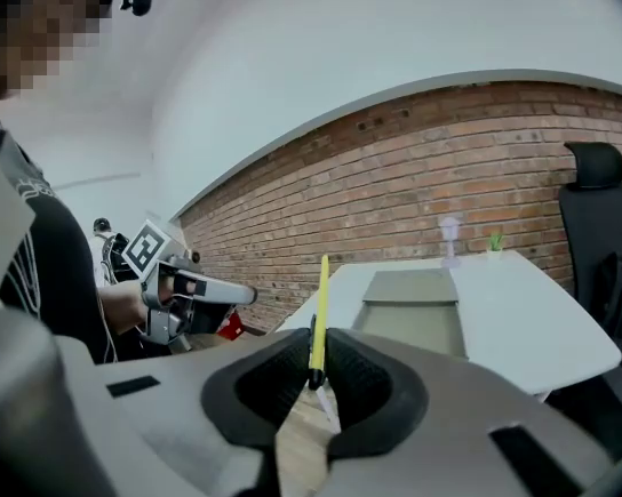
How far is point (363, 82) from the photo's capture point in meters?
0.457

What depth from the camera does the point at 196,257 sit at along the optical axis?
262 millimetres

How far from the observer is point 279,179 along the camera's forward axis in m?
0.930

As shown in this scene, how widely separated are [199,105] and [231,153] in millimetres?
607

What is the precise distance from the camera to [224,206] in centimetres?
126.4

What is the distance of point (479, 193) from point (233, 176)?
4.550 ft

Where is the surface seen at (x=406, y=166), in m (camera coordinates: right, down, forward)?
(0.384, -0.332, 0.595)

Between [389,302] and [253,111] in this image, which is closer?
[389,302]

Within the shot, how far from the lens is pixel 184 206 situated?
1.379 m

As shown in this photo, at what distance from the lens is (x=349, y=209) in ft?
2.552

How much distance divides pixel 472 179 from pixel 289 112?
80.9cm

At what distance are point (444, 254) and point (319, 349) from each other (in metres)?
0.748

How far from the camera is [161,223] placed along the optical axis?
5.867 feet

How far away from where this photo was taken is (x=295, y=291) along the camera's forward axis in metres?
1.121

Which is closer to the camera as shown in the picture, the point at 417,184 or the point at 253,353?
the point at 253,353

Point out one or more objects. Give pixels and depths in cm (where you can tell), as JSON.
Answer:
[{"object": "knife", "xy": [319, 314]}, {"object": "box", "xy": [413, 302], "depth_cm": 36.7}]

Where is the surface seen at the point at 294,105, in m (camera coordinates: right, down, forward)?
(-0.081, -0.616, 0.613)
